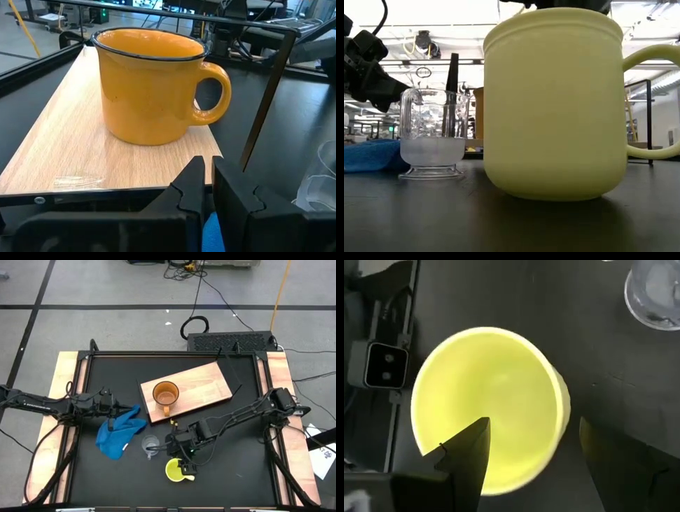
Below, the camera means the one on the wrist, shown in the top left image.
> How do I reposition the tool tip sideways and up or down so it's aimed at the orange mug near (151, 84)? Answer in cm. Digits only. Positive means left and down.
[4.1, -2.5]
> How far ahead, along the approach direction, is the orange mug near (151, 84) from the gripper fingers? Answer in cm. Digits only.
9.6
